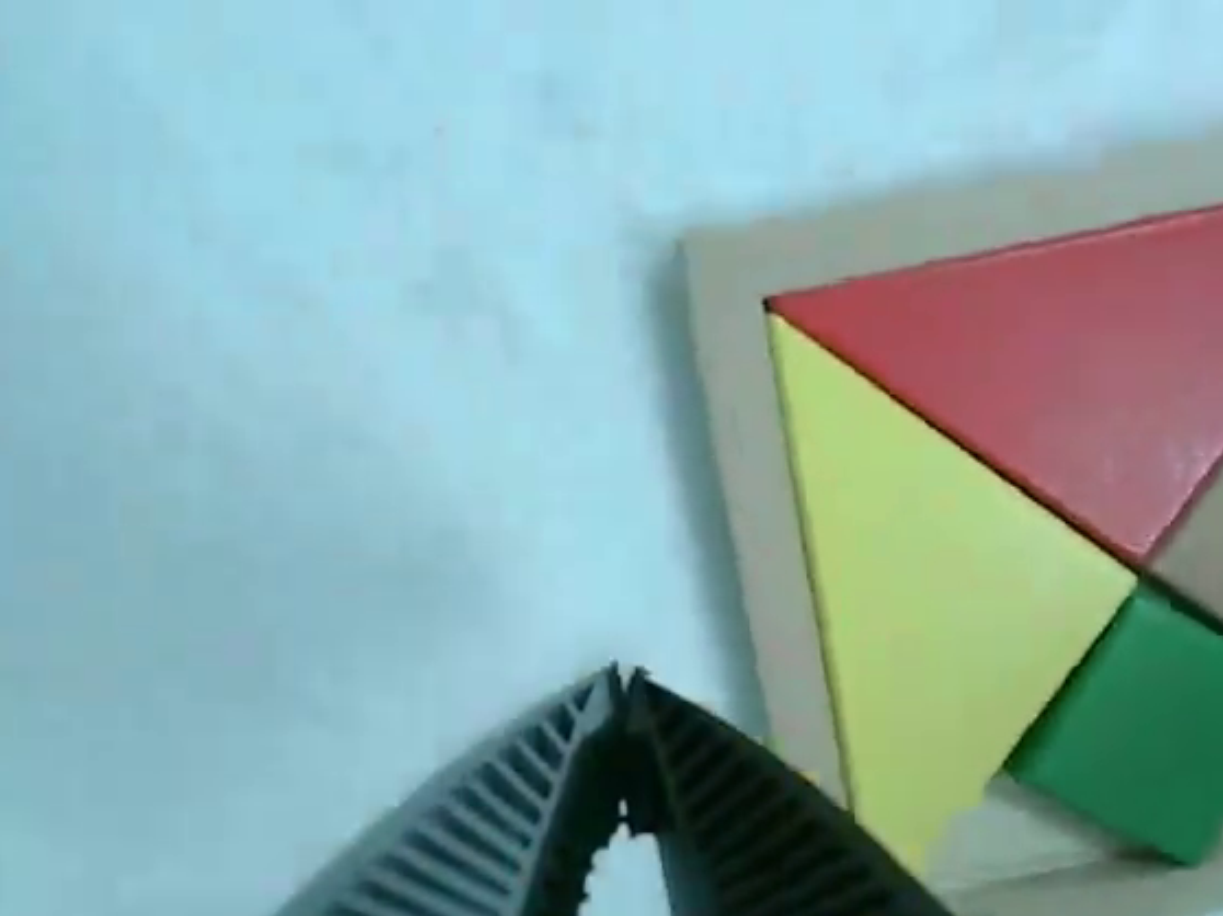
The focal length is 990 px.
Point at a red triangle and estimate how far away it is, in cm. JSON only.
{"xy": [1101, 362], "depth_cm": 13.8}
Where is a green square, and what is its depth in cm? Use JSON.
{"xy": [1169, 722], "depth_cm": 15.0}
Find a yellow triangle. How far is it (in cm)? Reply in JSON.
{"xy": [965, 601], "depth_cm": 14.4}
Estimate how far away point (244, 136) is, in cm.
12.7
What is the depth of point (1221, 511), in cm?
14.5
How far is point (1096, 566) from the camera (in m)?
0.144
